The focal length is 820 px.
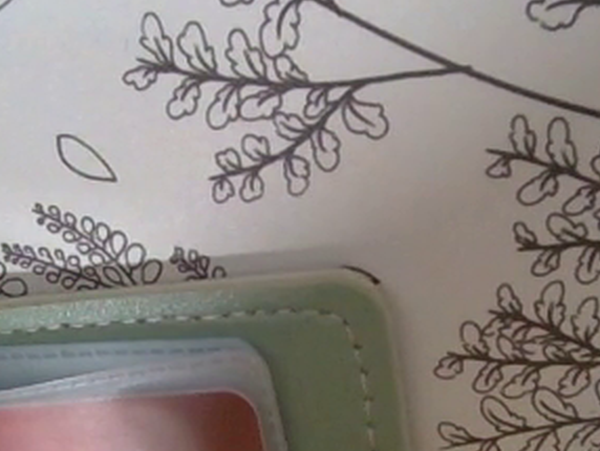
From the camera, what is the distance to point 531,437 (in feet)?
0.26

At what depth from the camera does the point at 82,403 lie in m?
0.09

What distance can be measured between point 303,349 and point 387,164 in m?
0.02

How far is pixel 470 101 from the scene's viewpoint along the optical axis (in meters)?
0.07

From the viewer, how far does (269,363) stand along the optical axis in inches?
3.23

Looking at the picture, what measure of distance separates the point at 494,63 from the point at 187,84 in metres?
0.03

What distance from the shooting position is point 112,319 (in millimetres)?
87

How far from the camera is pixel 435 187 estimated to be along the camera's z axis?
75 mm

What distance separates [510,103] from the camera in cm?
7.1

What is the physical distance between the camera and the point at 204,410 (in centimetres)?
8.3

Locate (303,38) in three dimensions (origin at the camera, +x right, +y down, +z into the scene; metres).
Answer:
(0.000, -0.016, 0.074)

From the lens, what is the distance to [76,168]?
84mm

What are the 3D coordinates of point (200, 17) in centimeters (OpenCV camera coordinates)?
(-0.9, -1.8, 7.6)

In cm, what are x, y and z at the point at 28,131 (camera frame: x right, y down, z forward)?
(-2.8, -0.9, 8.4)

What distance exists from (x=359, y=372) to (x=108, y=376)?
0.03 m
